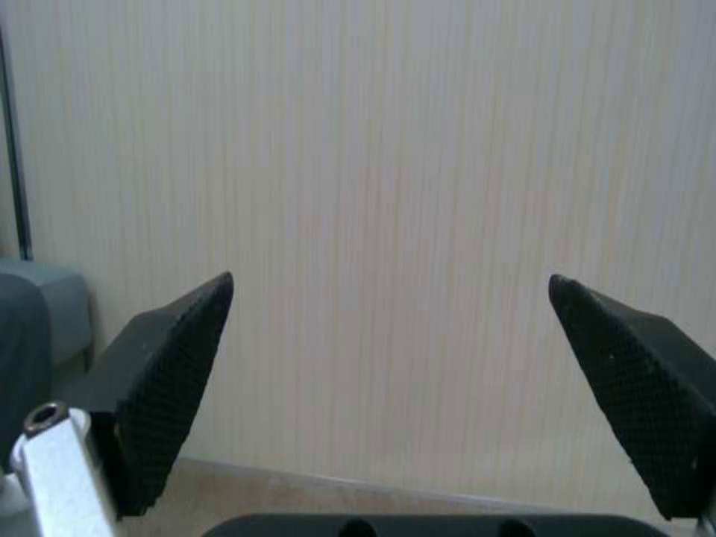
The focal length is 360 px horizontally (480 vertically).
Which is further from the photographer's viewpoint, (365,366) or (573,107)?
(365,366)

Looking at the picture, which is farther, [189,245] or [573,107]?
[189,245]

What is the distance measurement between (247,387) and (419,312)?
12.66 inches

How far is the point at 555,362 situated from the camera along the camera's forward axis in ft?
1.897

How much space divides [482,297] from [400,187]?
18.2cm

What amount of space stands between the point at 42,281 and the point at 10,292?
51 mm

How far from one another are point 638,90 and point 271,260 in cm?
55.8

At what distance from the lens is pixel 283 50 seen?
0.519 metres

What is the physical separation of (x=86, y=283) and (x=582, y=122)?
82.1 cm

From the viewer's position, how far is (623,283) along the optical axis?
21.29 inches

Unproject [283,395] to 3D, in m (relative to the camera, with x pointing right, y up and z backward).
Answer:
(-0.136, -0.168, -0.642)

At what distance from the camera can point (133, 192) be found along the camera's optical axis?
590 mm

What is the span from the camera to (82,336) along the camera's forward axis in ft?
2.051

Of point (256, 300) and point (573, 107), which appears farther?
point (256, 300)

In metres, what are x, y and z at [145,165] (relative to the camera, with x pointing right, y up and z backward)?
(-0.345, 0.126, -0.578)

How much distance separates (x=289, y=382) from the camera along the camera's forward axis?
2.082 feet

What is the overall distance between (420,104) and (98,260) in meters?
0.575

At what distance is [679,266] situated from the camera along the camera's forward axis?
52.7 cm

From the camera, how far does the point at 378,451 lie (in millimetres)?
646

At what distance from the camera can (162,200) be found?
0.587 meters

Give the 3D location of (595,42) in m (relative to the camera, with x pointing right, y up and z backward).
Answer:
(0.313, 0.226, -0.476)
